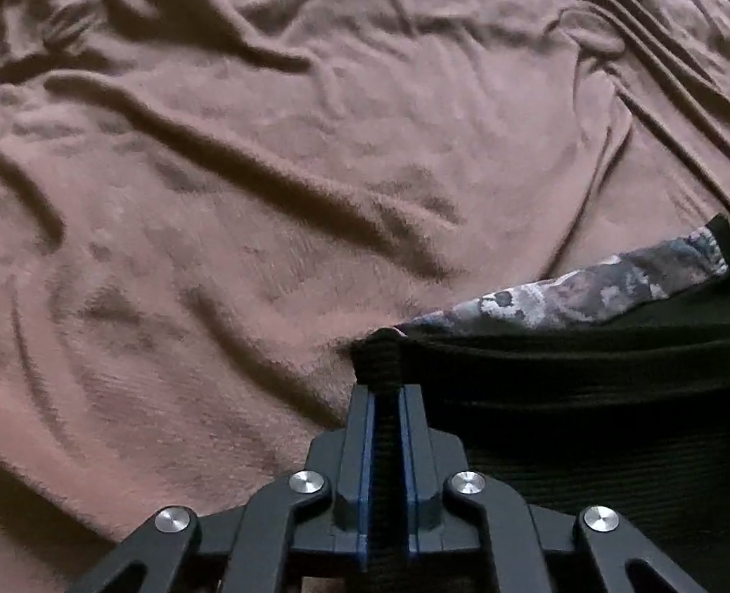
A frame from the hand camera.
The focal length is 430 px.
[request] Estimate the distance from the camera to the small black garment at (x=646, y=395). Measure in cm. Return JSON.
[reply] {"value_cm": 11.8}
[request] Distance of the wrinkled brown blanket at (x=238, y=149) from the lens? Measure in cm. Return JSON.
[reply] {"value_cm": 16.8}
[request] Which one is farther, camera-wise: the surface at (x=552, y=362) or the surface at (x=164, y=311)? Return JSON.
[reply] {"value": "surface at (x=164, y=311)"}
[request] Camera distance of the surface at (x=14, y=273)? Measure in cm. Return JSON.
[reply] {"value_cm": 14.3}
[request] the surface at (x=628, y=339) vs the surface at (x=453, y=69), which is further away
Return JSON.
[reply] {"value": "surface at (x=453, y=69)"}
